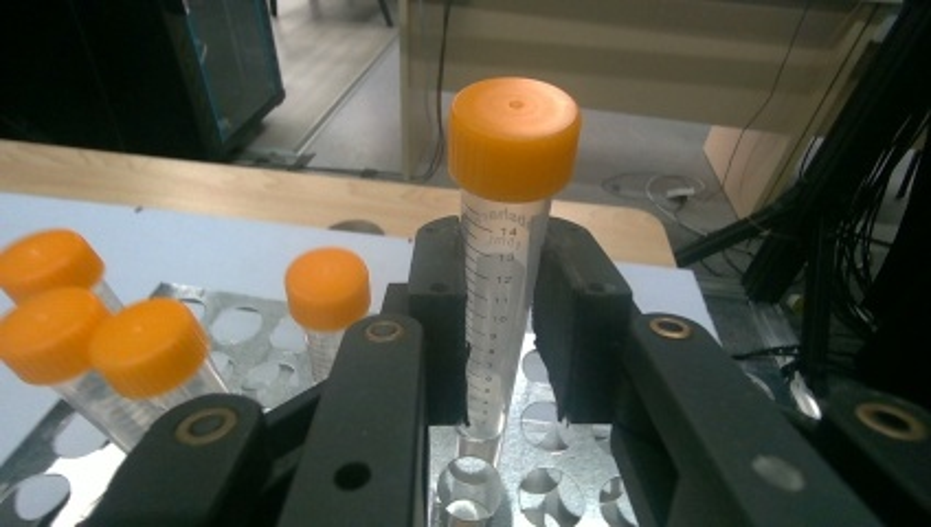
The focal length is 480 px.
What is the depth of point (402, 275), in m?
0.311
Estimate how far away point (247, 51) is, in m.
1.625
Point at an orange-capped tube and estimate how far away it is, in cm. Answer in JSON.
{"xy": [49, 326], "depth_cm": 10.5}
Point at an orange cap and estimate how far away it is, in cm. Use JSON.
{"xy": [328, 273], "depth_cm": 12.2}
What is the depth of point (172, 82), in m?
1.290
